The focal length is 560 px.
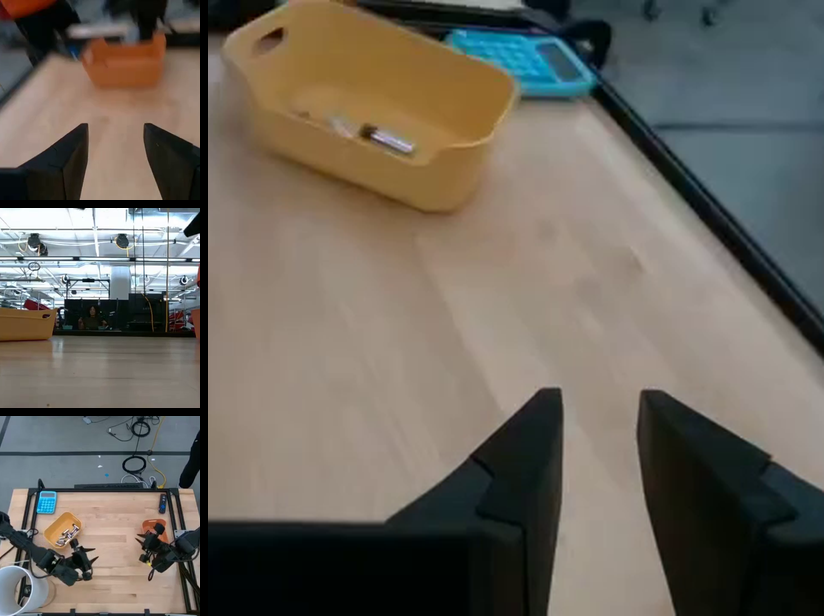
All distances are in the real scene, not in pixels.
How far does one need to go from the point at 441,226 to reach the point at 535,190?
0.354 feet

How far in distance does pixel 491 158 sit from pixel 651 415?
45.7cm

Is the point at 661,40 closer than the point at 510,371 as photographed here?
No

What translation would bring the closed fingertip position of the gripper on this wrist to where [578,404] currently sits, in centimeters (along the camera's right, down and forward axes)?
(2.4, 4.4, 25.4)

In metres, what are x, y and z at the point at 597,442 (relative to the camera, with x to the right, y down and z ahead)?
(0.052, 0.085, 0.347)

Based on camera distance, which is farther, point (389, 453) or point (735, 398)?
point (735, 398)

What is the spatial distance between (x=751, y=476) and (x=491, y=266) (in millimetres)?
367

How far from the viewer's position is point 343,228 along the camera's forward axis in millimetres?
415

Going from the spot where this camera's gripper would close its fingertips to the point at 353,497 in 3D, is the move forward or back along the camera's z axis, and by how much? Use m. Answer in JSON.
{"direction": "forward", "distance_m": 0.183}

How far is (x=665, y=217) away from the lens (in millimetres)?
530

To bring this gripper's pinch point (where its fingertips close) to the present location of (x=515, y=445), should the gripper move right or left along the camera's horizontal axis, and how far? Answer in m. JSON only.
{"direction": "left", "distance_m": 0.017}

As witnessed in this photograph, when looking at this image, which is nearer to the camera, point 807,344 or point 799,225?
point 807,344

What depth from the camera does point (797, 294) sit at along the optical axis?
481 mm

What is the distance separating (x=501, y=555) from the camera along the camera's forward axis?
0.046 m

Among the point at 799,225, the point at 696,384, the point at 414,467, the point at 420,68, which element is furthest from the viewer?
the point at 799,225

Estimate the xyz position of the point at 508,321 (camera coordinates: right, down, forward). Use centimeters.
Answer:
(-0.5, 0.9, 39.5)

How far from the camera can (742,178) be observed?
7.493 ft

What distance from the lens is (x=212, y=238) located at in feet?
1.242

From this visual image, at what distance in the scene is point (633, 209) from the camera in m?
0.525

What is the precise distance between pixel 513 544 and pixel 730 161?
2568mm

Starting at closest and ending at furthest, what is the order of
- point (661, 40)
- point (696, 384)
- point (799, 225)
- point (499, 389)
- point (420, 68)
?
point (499, 389) < point (696, 384) < point (420, 68) < point (799, 225) < point (661, 40)

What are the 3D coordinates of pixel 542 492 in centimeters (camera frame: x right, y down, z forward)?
(0.3, 2.3, 6.9)

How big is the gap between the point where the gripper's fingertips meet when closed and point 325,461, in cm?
23.3

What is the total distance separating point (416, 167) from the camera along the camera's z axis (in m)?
0.421

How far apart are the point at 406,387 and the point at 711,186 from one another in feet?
6.918

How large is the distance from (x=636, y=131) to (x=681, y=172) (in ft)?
0.261

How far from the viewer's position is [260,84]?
0.455 meters
